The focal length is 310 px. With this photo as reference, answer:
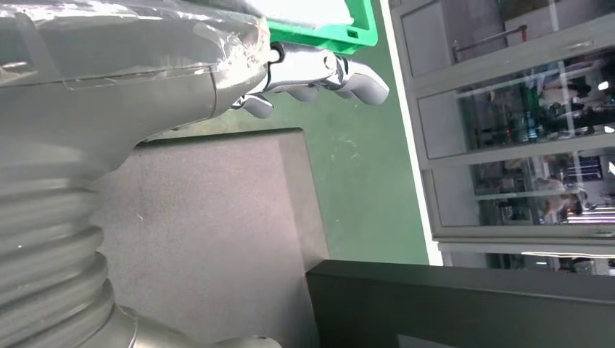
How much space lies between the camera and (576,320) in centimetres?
18.0

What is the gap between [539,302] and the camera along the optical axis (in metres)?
0.190

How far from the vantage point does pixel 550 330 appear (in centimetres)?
18.9

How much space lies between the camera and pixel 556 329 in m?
0.187
